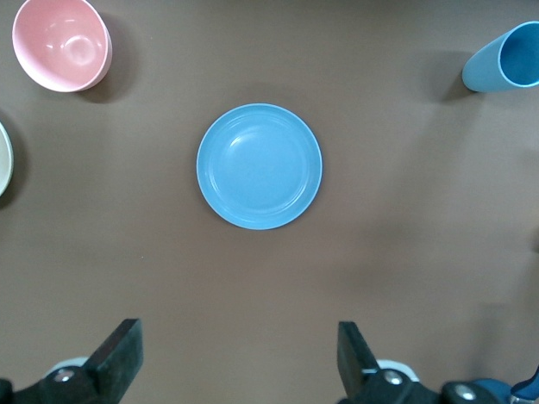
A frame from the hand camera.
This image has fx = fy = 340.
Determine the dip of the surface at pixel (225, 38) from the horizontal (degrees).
About 0°.
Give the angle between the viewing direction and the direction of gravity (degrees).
About 8°.
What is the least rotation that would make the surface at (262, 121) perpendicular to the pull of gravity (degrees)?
About 12°.
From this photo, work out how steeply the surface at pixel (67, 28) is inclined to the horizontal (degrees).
About 15°.
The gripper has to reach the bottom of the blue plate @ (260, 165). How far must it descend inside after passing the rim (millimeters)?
About 13 mm.
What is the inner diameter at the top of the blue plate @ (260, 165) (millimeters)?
About 186 mm.
